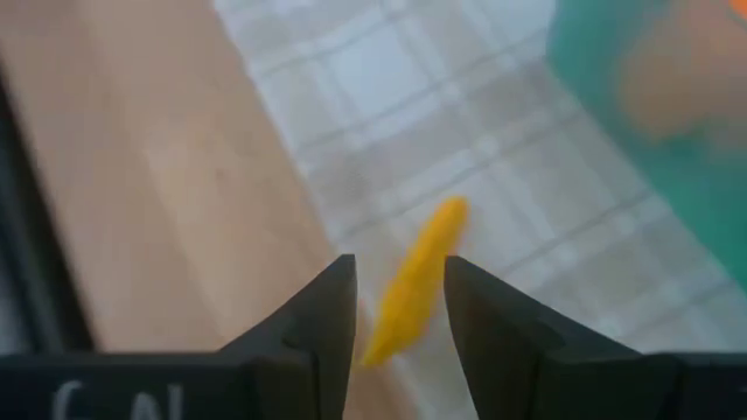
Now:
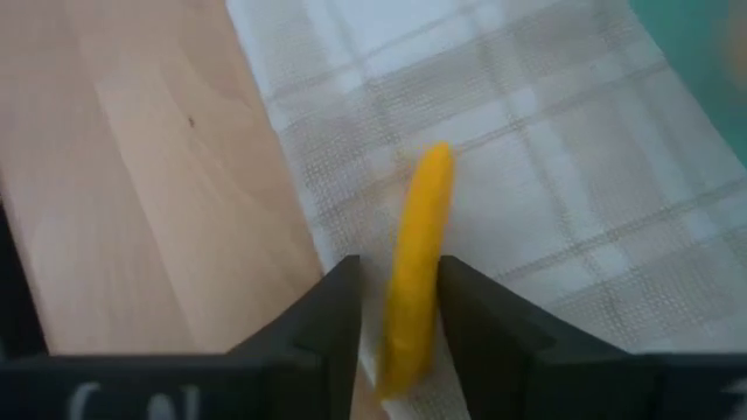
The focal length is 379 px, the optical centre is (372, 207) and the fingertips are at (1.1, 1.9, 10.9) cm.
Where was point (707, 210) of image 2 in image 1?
[631, 213]
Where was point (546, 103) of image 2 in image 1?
[503, 147]
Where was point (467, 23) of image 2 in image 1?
[437, 96]
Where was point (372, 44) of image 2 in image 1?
[371, 112]
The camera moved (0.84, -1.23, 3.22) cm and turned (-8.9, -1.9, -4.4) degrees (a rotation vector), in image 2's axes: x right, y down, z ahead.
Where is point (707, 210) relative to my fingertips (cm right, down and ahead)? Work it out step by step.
Same point in image 1: (631, 213)
Lens distortion: small
With the camera's turn undone = (631, 213) rotated by (8.9, 1.9, 4.4) degrees = (652, 174)
Parallax in x = 652 - 707 = -55 px
Pixels from centre = 652 - 372 = 280 px
Depth = (focal length · move right - pixels from centre · move ahead) / parallax = (379 · 0.84 - 280 · 3.22) / (-55) = (318.36 - 901.6) / (-55) = -583.24 / (-55) = 10.6 cm
Right of the camera = (x - centre x) · depth / focal length = (707 - 372) · 10.6 / 379 = 9.4 cm
Down from the camera = (y - centre y) · depth / focal length = (210 - 207) · 10.6 / 379 = 0.1 cm
Offset = (right, down, depth) - fingertips = (9.4, 0.1, 10.6) - (1.1, 1.9, 10.9) = (8.3, -1.8, -0.3) cm
Is that point where the fingertips would close? no
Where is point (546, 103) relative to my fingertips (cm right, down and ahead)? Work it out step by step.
Same point in image 1: (503, 147)
Lens distortion: small
With the camera's turn undone = (503, 147) rotated by (8.9, 1.9, 4.4) degrees = (529, 95)
Parallax in x = 529 - 546 = -17 px
Pixels from centre = 529 - 372 = 157 px
Depth = (focal length · move right - pixels from centre · move ahead) / parallax = (379 · 0.84 - 157 · 3.22) / (-17) = (318.36 - 505.54) / (-17) = -187.18 / (-17) = 11.0 cm
Right of the camera = (x - centre x) · depth / focal length = (546 - 372) · 11.0 / 379 = 5.1 cm
Down from the camera = (y - centre y) · depth / focal length = (103 - 207) · 11.0 / 379 = -3.0 cm
Offset = (right, down, depth) - fingertips = (5.1, -3.0, 11.0) - (1.1, 1.9, 10.9) = (4.0, -4.9, 0.1) cm
Is that point where the fingertips would close? no
